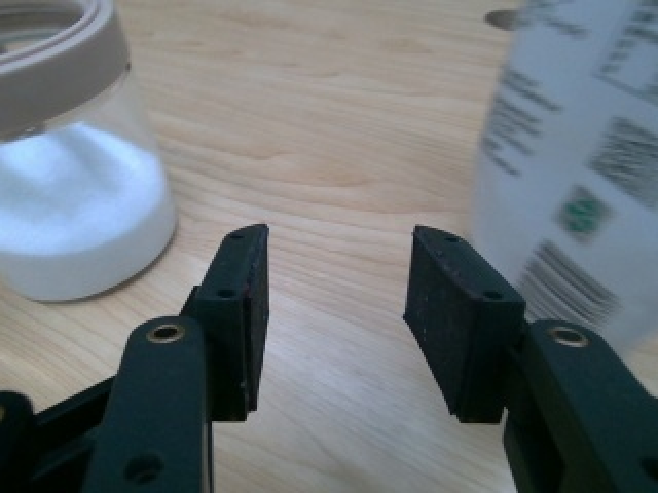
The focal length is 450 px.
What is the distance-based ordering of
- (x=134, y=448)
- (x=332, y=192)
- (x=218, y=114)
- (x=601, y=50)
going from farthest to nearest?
(x=218, y=114)
(x=332, y=192)
(x=601, y=50)
(x=134, y=448)

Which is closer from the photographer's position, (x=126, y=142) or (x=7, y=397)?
(x=7, y=397)

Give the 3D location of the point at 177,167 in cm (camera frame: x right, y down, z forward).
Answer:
(-8.0, -4.2, 23.2)

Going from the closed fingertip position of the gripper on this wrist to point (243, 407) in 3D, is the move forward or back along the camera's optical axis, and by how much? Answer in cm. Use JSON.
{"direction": "back", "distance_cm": 3.4}

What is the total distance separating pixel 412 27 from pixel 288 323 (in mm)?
293

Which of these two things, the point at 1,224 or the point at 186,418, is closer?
the point at 186,418

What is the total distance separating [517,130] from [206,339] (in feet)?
0.366

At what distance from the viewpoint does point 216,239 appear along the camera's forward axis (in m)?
0.196

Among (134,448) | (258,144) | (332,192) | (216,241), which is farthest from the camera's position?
(258,144)

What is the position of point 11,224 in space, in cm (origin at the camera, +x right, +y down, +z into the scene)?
(-10.3, -0.7, 13.8)

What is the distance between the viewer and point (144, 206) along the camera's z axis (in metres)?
0.170

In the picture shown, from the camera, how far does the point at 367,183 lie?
224 mm

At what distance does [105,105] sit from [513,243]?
13.7 centimetres

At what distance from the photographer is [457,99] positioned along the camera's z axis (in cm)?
28.3

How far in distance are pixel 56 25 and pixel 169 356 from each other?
150mm

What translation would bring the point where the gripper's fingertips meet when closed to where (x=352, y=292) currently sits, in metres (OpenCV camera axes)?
(0.007, 0.012, 0.065)

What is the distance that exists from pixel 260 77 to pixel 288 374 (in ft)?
0.728

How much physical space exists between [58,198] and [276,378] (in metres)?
0.093

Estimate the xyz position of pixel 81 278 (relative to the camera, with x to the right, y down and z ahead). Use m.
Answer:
(-0.093, 0.012, 0.162)

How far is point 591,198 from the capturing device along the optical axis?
0.120 m

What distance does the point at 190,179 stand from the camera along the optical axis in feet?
0.739

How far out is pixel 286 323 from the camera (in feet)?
0.547

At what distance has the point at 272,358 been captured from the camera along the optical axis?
0.514ft

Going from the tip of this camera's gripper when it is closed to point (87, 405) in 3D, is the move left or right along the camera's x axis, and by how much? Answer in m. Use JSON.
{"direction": "left", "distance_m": 0.039}

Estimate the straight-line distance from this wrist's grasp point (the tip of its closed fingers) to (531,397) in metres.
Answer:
0.054

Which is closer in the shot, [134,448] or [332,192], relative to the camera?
[134,448]

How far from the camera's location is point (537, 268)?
139 millimetres
